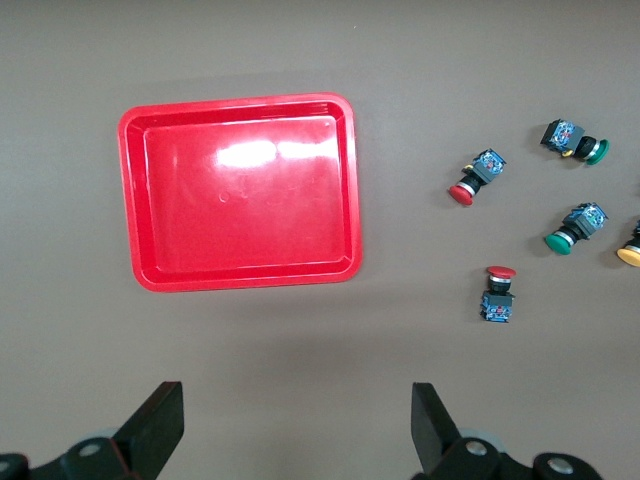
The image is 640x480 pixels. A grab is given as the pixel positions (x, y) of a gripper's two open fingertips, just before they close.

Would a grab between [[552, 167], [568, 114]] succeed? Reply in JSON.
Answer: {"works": true}

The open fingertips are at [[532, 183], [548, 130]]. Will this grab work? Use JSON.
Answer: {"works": false, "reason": "finger_hits_object"}

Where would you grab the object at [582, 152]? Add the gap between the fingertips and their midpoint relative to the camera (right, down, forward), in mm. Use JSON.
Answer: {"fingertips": [[542, 156], [594, 133]], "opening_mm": 80, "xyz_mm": [353, -143, 553]}

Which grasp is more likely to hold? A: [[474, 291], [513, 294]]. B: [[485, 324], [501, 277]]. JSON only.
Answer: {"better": "A", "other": "finger_hits_object"}

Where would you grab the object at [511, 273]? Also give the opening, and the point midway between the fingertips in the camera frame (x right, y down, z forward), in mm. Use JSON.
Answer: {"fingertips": [[483, 321], [496, 262]], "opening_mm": 90, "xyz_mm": [248, 71, 574]}

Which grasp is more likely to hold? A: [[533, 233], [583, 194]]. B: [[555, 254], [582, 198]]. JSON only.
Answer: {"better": "B", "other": "slips"}

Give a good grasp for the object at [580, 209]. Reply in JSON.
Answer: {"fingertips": [[558, 214], [583, 242]]}

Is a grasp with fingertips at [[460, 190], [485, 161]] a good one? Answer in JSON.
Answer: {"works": false, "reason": "too_narrow"}

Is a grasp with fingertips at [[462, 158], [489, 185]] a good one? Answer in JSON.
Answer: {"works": true}

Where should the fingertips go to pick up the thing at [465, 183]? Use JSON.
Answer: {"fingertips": [[457, 162], [486, 190]]}

